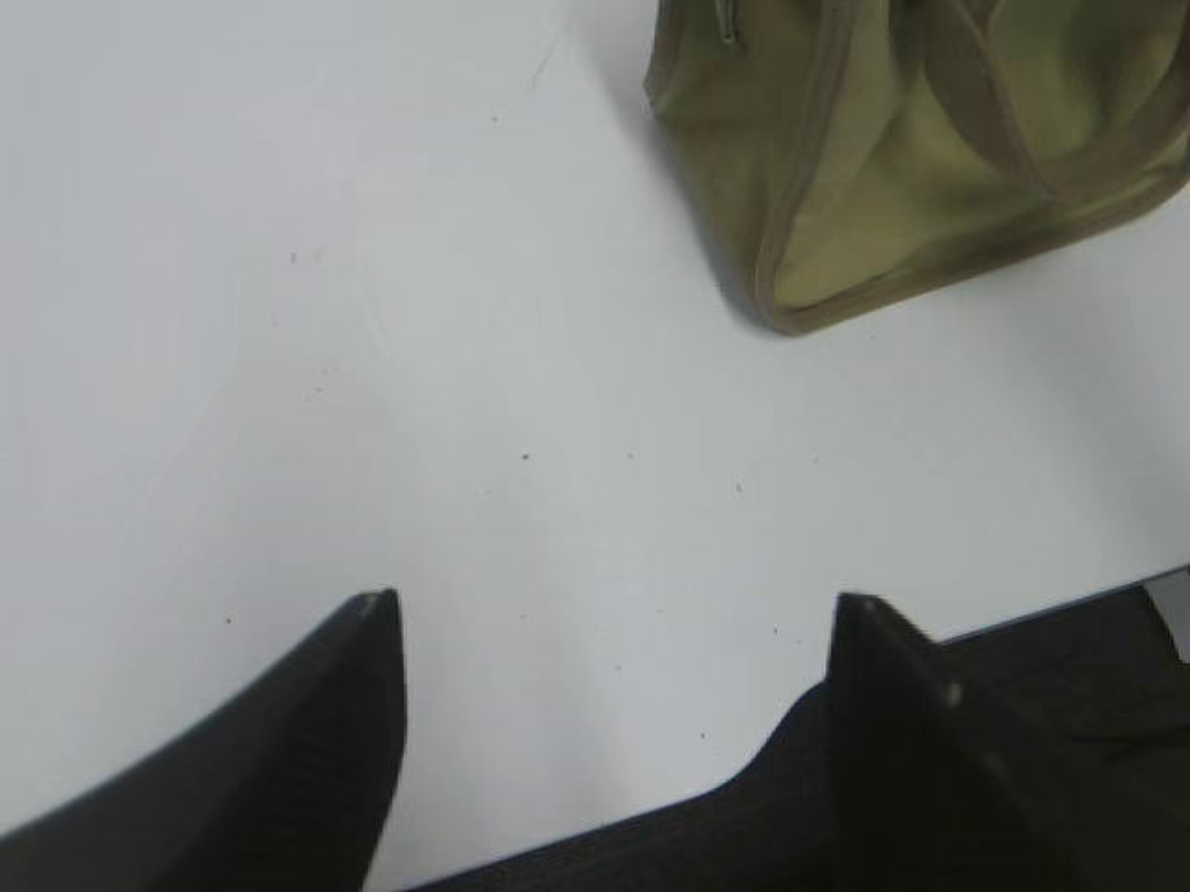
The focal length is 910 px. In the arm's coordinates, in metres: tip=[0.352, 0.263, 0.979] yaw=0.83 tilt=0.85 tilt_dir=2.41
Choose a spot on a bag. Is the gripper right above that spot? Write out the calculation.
Bag: at (878, 149)
Going straight down, the gripper lands at: (604, 798)
Gap right in the image: about 0.099 m
Gap up in the image: about 0.216 m
Image right, in the arm's axes = (cos(yaw), sin(yaw)) = (cos(0.83), sin(0.83)) = (0.675, 0.738)
Image up, in the arm's axes = (-sin(yaw), cos(yaw)) = (-0.738, 0.675)
Move = gap right * image right + gap up * image up = 0.099 * (0.675, 0.738) + 0.216 * (-0.738, 0.675) = (-0.093, 0.219) m
New position = tip + move = (0.352, 0.263) + (-0.093, 0.219) = (0.259, 0.482) m
Length of the move = sqrt((-0.093)^2 + 0.219^2) = 0.238 m
Lined up (within 0.02 m)? 0.238 >= 0.02, so no
